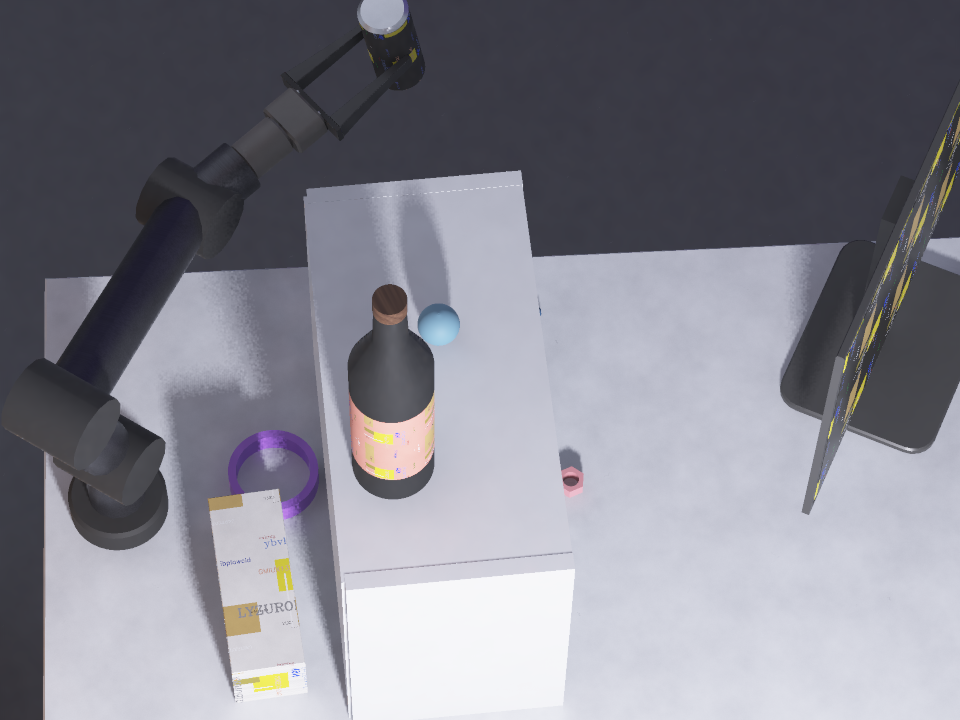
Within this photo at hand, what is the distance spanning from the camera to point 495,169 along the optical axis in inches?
173.42

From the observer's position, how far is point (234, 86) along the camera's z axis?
4464mm

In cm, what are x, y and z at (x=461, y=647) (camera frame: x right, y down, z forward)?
(-1.7, 27.1, 311.2)

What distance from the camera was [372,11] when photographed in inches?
131.83

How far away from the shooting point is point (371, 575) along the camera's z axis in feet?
9.777

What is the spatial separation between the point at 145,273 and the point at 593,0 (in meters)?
1.462

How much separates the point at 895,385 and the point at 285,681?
714 millimetres

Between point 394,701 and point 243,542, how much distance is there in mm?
221

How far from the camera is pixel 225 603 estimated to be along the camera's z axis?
3230mm

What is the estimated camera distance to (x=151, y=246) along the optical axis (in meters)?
3.257

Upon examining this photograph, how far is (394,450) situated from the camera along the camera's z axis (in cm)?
293.2

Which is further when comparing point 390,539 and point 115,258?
point 115,258

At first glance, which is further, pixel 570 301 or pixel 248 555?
pixel 570 301

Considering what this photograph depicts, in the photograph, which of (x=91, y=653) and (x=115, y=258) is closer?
(x=91, y=653)

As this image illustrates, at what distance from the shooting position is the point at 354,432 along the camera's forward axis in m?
2.945

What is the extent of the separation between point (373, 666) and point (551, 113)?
1.474 meters

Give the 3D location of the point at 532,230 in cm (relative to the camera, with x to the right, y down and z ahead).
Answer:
(6.9, -17.1, 436.0)
